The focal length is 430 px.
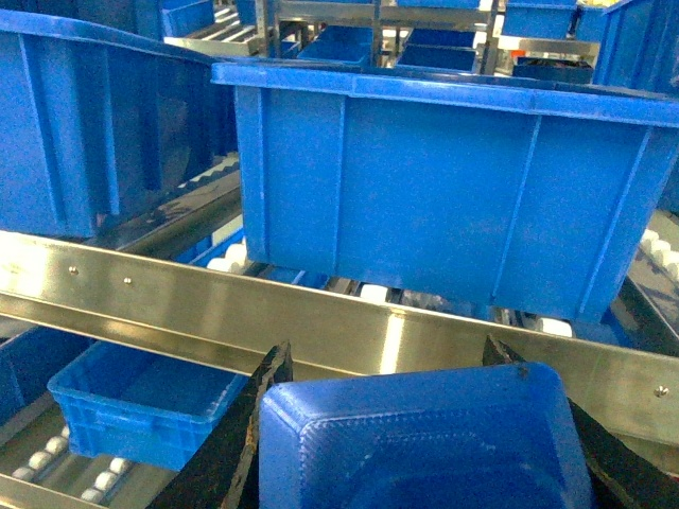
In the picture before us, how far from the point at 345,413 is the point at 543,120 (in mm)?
287

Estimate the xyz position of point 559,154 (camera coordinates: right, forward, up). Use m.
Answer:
(0.145, 0.294, 0.076)

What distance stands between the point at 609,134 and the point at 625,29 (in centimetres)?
66.1

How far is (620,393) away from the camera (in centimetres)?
29.6

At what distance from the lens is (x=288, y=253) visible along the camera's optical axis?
1.284 ft

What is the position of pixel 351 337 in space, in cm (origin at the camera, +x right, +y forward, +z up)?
(0.2, 32.7, -5.6)

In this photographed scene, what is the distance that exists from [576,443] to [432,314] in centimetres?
24.3

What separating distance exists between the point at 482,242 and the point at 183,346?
0.272 metres

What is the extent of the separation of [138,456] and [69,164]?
624 mm

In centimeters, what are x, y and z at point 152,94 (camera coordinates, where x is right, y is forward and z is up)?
(-19.3, 41.8, 16.7)

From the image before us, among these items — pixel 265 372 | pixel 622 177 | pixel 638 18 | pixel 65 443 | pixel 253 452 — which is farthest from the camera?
pixel 65 443

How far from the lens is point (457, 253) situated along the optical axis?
34.6 centimetres

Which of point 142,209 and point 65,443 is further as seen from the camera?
point 65,443

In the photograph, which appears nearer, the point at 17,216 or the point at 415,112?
the point at 415,112

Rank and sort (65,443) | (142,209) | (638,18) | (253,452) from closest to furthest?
(253,452), (142,209), (638,18), (65,443)

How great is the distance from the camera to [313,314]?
12.90 inches

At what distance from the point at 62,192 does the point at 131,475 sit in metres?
0.668

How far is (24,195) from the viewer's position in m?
0.376

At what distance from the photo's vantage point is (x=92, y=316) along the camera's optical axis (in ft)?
1.327

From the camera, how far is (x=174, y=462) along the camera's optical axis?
0.770m

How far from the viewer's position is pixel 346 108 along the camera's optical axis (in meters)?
0.316

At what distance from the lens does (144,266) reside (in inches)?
14.19

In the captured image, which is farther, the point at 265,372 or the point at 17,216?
the point at 17,216
